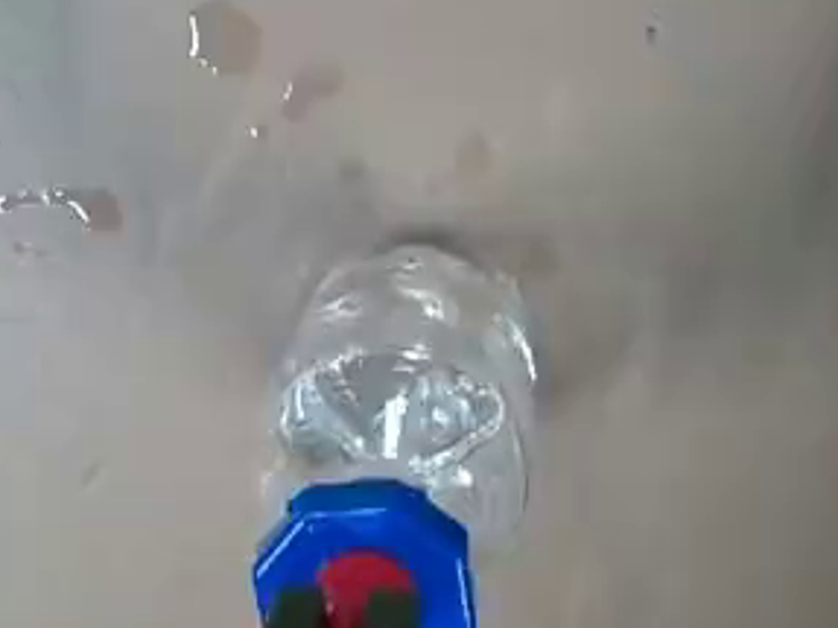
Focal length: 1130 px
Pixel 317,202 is 0.0 cm above the tabletop.
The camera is 25.8 cm above the tabletop.
